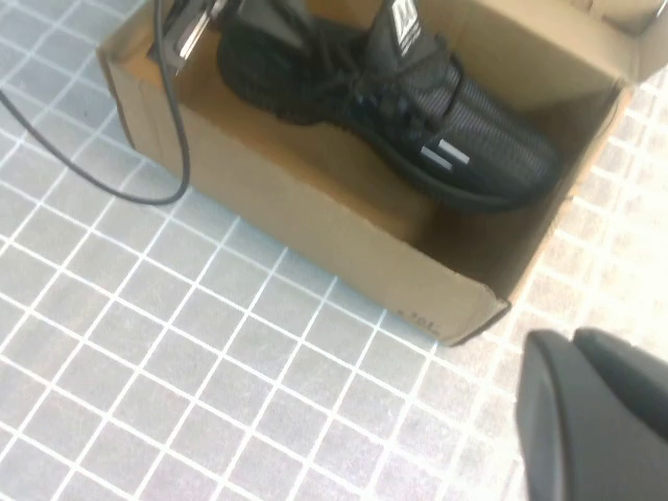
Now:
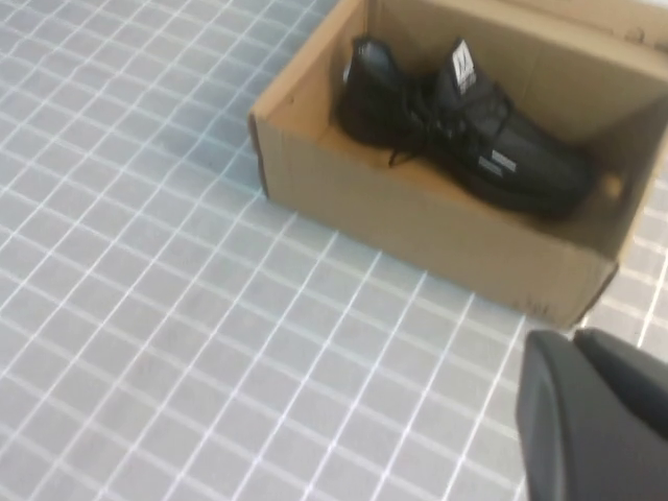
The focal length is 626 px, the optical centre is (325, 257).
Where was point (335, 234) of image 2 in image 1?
[237, 219]
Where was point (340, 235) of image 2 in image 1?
[243, 221]
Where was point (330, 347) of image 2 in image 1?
[226, 358]
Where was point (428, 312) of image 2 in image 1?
[340, 319]
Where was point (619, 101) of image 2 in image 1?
[572, 88]
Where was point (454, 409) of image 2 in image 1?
[362, 435]
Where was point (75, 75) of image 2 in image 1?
out of view
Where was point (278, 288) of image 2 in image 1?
[166, 283]
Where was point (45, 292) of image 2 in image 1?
out of view
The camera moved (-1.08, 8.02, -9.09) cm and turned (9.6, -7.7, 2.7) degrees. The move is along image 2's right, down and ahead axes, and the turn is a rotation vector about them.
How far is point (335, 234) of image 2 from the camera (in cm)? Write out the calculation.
Match in image 1: (237, 219)
Lens distortion: small
With the camera's turn undone = (237, 219) rotated by (-9.6, 7.7, -2.7) degrees = (322, 326)
Disparity in y = 326 - 234 = 92 px
Pixels from centre = 326 - 257 = 69 px
Depth = (focal length * move down - pixels from centre * move ahead) / disparity = (626 * 8.02 - 69 * (-9.09)) / 92 = (5020.52 - (-627.21)) / 92 = 5647.73 / 92 = 61.4 cm
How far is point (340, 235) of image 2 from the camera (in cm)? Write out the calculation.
Match in image 1: (243, 221)
Lens distortion: small
With the camera's turn undone = (243, 221) rotated by (-9.6, 7.7, -2.7) degrees = (328, 328)
Disparity in y = 328 - 235 = 93 px
Pixels from centre = 328 - 257 = 71 px
Depth = (focal length * move down - pixels from centre * move ahead) / disparity = (626 * 8.02 - 71 * (-9.09)) / 93 = (5020.52 - (-645.39)) / 93 = 5665.91 / 93 = 60.9 cm
